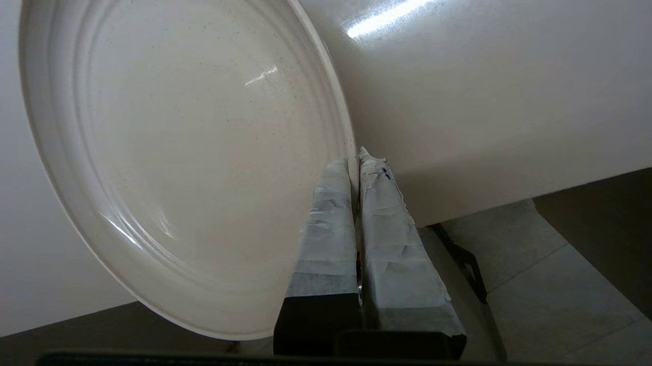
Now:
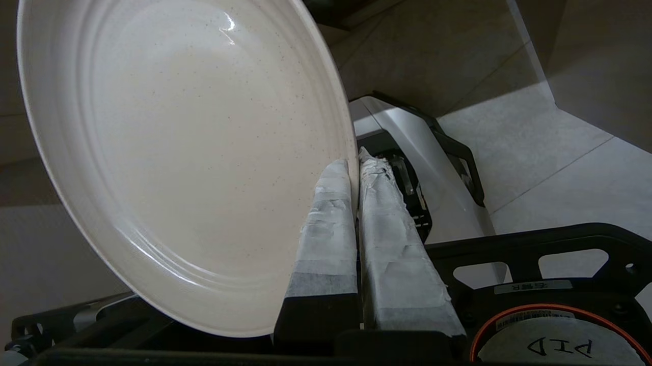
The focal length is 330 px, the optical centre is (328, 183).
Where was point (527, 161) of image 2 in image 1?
[514, 253]
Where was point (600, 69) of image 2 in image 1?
[596, 234]
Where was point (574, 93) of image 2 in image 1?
[563, 223]
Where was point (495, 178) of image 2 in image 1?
[486, 266]
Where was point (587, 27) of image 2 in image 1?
[585, 204]
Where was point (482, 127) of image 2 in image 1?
[474, 223]
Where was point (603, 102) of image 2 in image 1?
[596, 252]
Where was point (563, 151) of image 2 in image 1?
[543, 245]
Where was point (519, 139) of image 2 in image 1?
[506, 234]
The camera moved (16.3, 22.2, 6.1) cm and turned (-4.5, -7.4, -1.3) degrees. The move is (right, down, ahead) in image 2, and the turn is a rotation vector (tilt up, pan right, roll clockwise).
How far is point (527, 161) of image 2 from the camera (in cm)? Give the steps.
Match in image 1: (514, 253)
Lens distortion: small
Without the rotation = (514, 253) rotated by (4.5, 7.4, 1.3) degrees = (570, 236)
Shift in y = 236 − 161 = 75 px
Pixels from centre = 236 − 183 = 53 px
Depth = (focal length × move down − pixels from centre × move ahead) ÷ shift = (330 × 22.2 − 53 × 6.1) ÷ 75 = (7326 − 323.3) ÷ 75 = 7002.7 ÷ 75 = 93.4 cm
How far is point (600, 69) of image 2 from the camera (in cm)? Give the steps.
Match in image 1: (596, 234)
Lens distortion: small
Without the rotation = (596, 234) rotated by (4.5, 7.4, 1.3) degrees = (671, 220)
Shift in y = 220 − 69 = 151 px
Pixels from centre = 220 − 183 = 37 px
Depth = (focal length × move down − pixels from centre × move ahead) ÷ shift = (330 × 22.2 − 37 × 6.1) ÷ 151 = (7326 − 225.7) ÷ 151 = 7100.3 ÷ 151 = 47.0 cm
